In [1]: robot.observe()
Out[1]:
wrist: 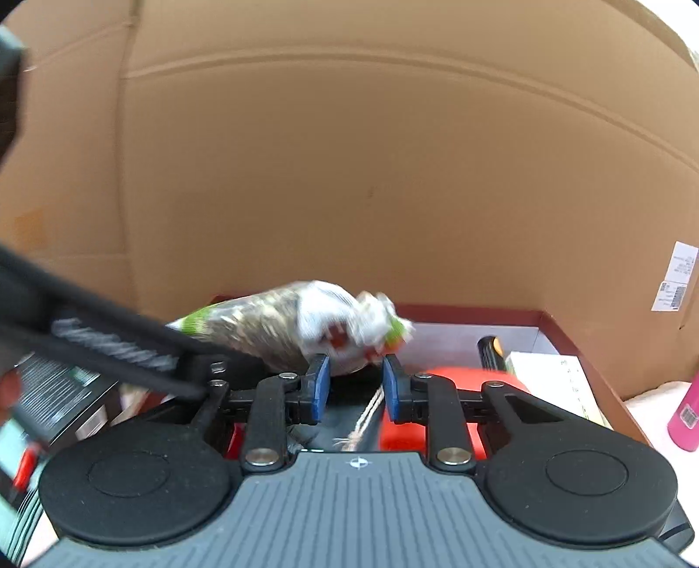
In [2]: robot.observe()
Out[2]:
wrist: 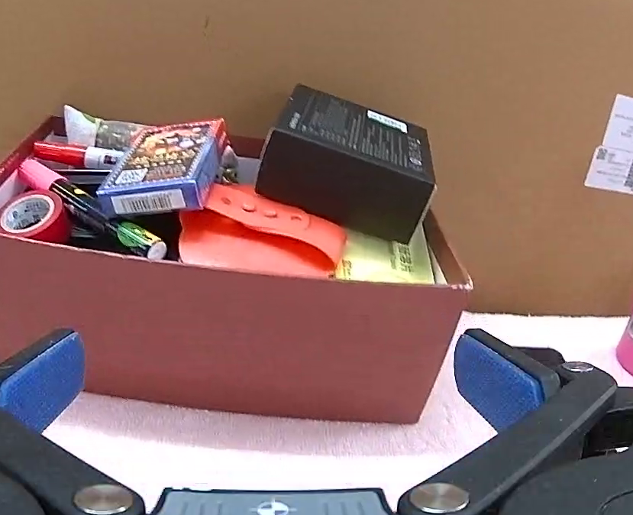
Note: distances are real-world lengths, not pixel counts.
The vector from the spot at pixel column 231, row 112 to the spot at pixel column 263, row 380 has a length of 22.8 centimeters.
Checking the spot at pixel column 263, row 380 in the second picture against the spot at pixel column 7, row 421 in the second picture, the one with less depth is the spot at pixel column 7, row 421 in the second picture.
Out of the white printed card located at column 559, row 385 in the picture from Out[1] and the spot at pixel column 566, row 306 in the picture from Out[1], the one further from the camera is the spot at pixel column 566, row 306 in the picture from Out[1].
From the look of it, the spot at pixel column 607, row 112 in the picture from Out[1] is 19.6 centimeters from the camera.
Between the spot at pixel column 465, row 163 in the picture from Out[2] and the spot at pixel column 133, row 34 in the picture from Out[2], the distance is 30.6 centimeters.
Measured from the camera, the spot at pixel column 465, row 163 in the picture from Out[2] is 50.3 centimeters away.
